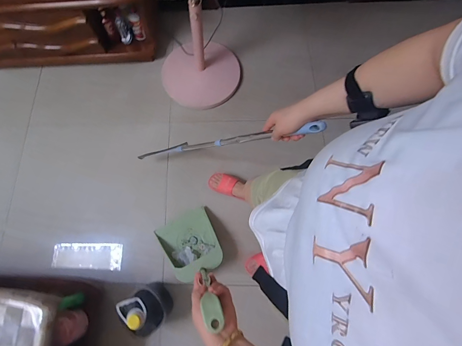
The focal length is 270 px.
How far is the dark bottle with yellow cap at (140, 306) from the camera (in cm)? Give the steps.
Endpoints: (122, 323), (170, 293)
True size: about 20.7 cm
Size in the image = sqrt((170 - 122)^2 + (323 - 293)^2) = 57 px
Distance = focal length * true size / size in the image = 270 * 20.7 / 57 = 98.1 cm
